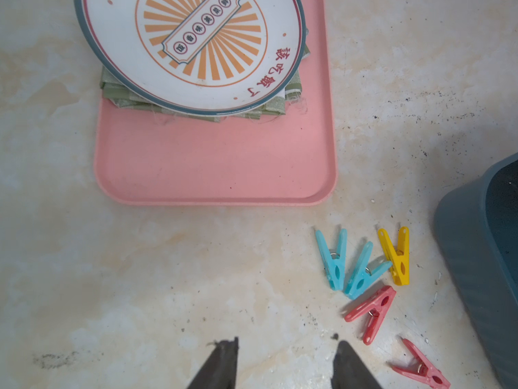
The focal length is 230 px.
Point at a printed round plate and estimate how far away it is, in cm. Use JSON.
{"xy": [208, 55], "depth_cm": 22.2}
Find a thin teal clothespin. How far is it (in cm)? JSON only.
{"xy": [334, 265], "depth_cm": 21.4}
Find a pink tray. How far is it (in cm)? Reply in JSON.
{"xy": [167, 160], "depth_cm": 21.5}
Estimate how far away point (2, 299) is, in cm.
17.8
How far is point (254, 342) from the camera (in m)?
0.202
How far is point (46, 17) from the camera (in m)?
0.219
